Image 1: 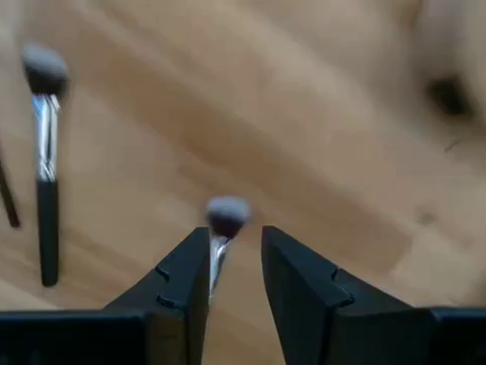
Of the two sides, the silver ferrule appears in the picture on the left.
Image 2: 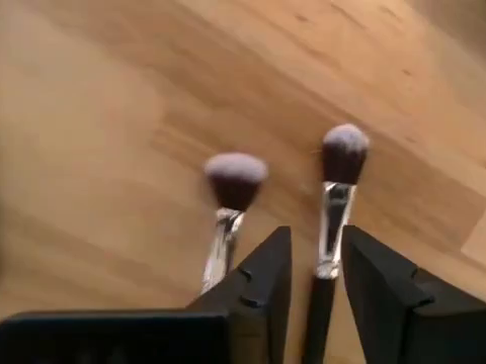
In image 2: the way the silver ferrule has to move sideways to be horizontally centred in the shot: left.
